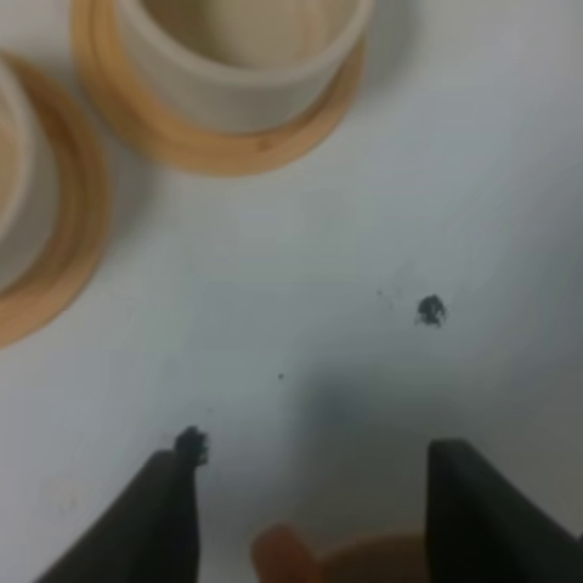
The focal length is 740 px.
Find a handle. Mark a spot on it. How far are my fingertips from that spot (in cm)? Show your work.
Where the fingertips would meet: pixel (295, 477), depth ≈ 12.0 cm
Handle: pixel (284, 560), depth ≈ 18.3 cm
Forward = object depth − fingertip depth = 18.3 − 12.0 = 6.3 cm
Right of the fingertips ≈ -0.1 cm
Down from the fingertips ≈ 3.6 cm
Distance = √(forward² + right² + down²) = √(6.3² + (-0.1)² + 3.6²) = 7.3 cm
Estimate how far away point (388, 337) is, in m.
0.19
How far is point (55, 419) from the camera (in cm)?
17.7
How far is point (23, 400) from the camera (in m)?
0.18
